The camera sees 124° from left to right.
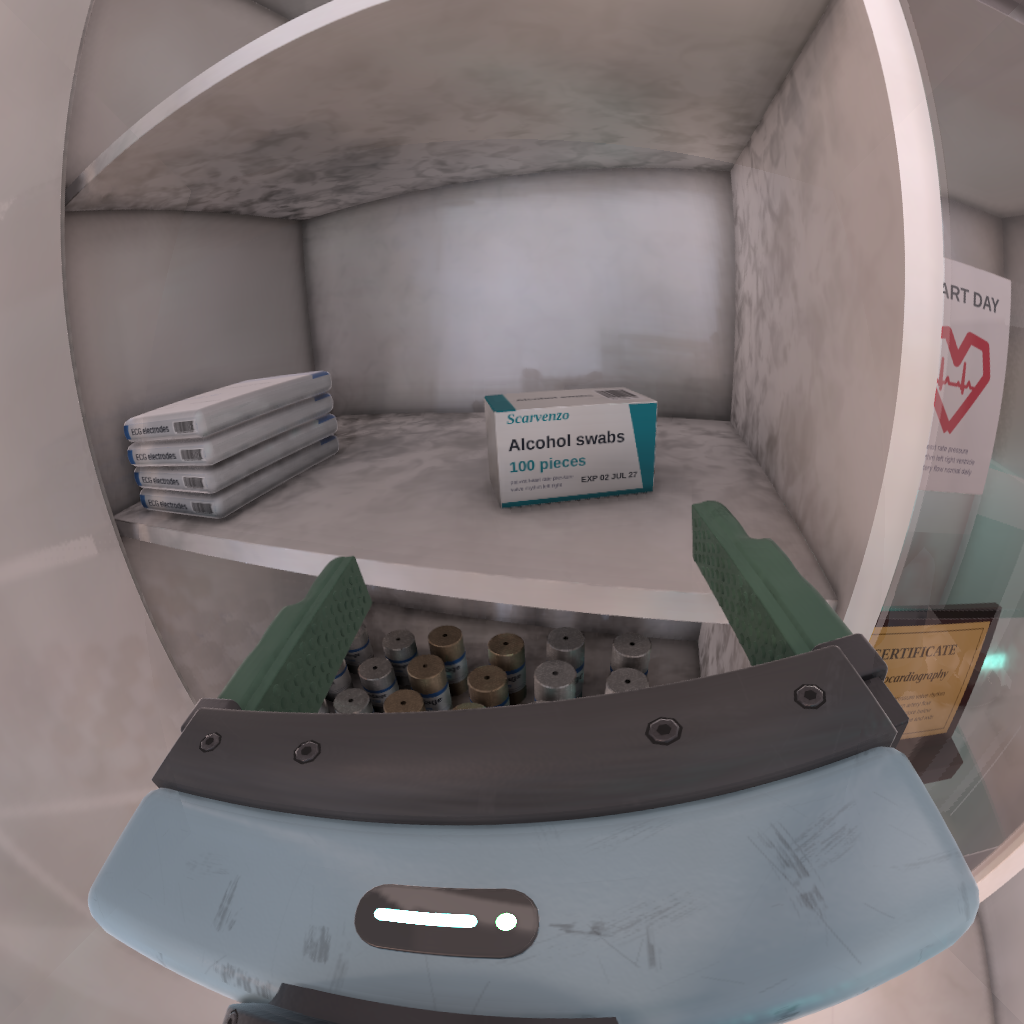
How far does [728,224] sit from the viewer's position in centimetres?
38.9

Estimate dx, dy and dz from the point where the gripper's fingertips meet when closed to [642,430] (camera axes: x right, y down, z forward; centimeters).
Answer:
(7.6, -6.4, 12.7)

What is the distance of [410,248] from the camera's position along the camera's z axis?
0.487 m

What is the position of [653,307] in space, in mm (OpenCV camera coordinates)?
(148, -213, 449)

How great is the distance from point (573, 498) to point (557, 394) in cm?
6.9

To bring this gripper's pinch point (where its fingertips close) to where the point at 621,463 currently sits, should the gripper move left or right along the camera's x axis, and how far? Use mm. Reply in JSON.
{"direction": "right", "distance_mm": 64}

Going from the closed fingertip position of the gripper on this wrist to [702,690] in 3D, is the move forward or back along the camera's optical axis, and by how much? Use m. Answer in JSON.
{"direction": "back", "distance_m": 0.094}

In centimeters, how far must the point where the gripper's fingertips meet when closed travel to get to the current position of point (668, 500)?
16.4

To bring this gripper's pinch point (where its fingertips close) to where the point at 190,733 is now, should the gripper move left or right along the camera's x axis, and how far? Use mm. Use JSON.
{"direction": "left", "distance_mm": 60}

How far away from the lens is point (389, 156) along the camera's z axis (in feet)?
1.081

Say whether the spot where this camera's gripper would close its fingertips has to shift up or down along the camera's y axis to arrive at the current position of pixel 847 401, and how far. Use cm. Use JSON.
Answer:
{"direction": "up", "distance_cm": 6.5}

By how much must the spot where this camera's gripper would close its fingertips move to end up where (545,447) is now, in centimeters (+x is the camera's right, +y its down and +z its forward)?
(1.6, -5.2, 12.1)

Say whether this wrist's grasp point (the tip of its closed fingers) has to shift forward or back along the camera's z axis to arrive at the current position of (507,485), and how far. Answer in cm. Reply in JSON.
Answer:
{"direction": "forward", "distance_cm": 12.7}

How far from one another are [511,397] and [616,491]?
3.52 inches

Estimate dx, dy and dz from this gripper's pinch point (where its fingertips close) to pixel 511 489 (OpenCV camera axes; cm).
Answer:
(-0.4, -2.8, 12.8)

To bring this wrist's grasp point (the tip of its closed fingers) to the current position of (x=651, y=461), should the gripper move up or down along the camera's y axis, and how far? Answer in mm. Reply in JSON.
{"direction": "up", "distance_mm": 47}

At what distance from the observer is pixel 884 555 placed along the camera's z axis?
15.1 centimetres

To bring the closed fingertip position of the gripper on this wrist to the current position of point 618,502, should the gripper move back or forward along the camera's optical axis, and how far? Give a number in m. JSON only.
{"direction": "forward", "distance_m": 0.134}

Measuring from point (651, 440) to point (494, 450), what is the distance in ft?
0.318

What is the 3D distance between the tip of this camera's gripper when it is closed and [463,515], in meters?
0.132
